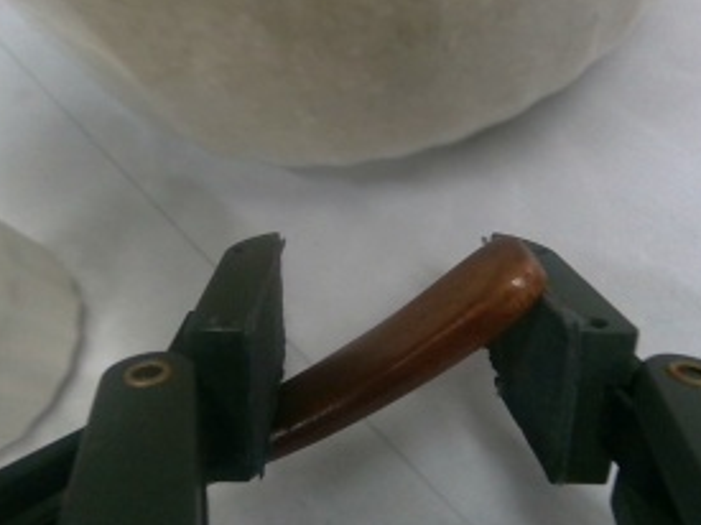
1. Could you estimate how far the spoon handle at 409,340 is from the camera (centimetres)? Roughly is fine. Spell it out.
eight centimetres
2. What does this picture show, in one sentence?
It shows a dark two-jawed gripper around a shiny brown handle-like object, above a white surface with pale rounded objects nearby.
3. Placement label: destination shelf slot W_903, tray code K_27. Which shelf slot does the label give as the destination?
W_903
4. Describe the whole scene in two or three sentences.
Two dark gripper jaws are on either side of a glossy, reddish-brown, curved piece that looks like a handle. Below is a white surface with a thin line across it. A large, pale beige rounded object is partly visible at the top, and another pale object shows at the left edge.
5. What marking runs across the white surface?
A thin diagonal line
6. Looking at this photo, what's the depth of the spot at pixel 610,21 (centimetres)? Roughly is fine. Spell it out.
eleven centimetres
